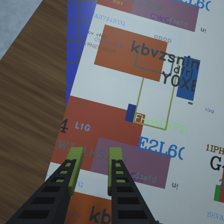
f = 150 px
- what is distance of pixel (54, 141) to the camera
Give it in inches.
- 6.1 inches
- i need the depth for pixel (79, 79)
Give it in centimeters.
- 16.2 centimeters
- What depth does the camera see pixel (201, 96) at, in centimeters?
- 17.0 centimeters
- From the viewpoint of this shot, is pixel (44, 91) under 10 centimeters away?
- no
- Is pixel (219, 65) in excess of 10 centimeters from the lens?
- yes
